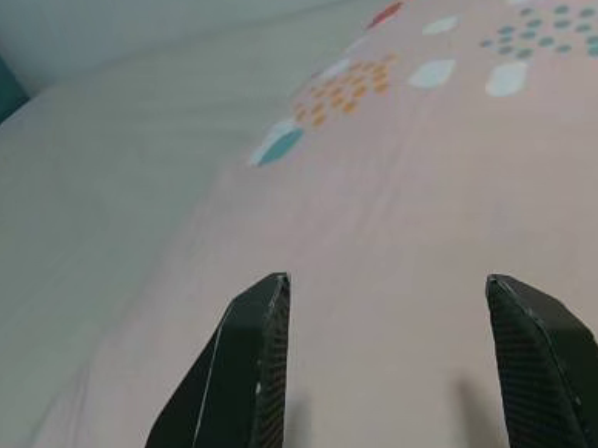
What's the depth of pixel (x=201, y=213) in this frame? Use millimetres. 280 millimetres
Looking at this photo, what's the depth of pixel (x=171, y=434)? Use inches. 3.0 inches
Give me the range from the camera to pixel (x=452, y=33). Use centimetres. 29.9 centimetres
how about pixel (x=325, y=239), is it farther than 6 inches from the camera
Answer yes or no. Yes
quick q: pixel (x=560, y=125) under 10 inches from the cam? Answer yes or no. Yes
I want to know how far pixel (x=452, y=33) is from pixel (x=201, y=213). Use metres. 0.148 metres
